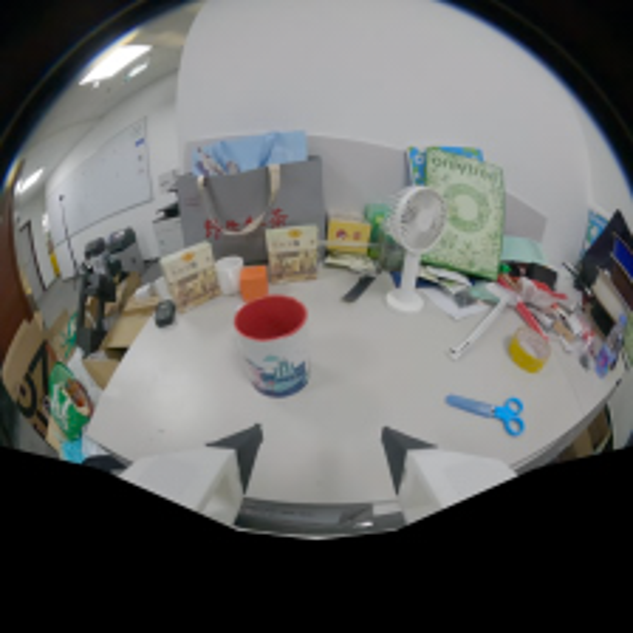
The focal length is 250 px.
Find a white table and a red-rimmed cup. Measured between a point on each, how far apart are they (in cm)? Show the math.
White table: pixel (170, 382), depth: about 30.1 cm
Red-rimmed cup: pixel (272, 346), depth: about 23.8 cm
Offset in the image plane: about 17.8 cm
Depth offset = 30.1 - 23.8 = 6.3 cm
Distance = sqrt(offset in the image plane^2 + depth offset^2) = sqrt(17.8^2 + 6.3^2) = 18.9 cm
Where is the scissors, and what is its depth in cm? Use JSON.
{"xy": [490, 411], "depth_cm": 23.7}
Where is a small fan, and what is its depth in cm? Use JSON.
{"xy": [411, 244], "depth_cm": 34.9}
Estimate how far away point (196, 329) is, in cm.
39.8
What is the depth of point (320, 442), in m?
0.24
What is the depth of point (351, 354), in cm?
34.3
